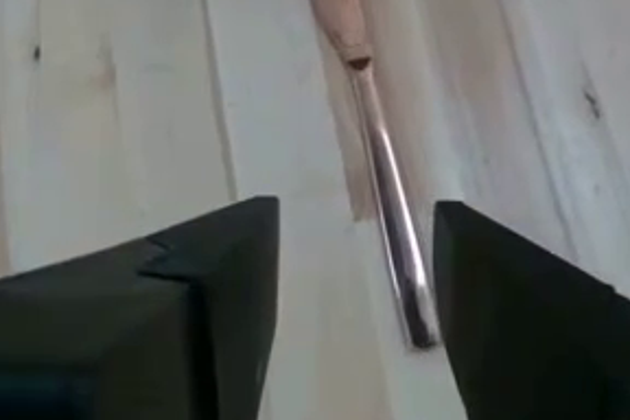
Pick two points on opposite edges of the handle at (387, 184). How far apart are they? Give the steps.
Physical size ≈ 11.2 cm
Edges: (360, 68), (426, 349)
Size in the image = sqrt((426 - 360)^2 + (349 - 68)^2) = 289 px
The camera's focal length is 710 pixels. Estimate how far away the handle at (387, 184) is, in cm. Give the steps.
Distance from the camera = focal length * physical size / size in the image = 710 * 11.2 / 289 = 27.5 cm
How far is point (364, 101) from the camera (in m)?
0.29
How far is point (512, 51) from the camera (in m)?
0.29
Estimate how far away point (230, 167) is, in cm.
28.5
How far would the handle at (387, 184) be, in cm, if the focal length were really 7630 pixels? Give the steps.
Distance from the camera = focal length * physical size / size in the image = 7630 * 11.2 / 289 = 295.7 cm
